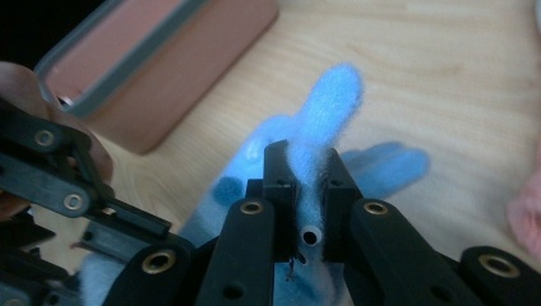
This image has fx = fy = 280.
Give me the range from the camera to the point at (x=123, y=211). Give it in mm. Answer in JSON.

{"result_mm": 80}

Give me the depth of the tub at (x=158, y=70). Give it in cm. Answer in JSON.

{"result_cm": 25.9}

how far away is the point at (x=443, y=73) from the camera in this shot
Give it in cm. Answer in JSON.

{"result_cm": 20.0}

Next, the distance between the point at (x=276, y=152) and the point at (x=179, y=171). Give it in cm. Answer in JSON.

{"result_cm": 19.4}

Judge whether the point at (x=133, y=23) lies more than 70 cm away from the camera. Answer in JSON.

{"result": false}

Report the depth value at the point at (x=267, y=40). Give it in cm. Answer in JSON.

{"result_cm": 31.8}

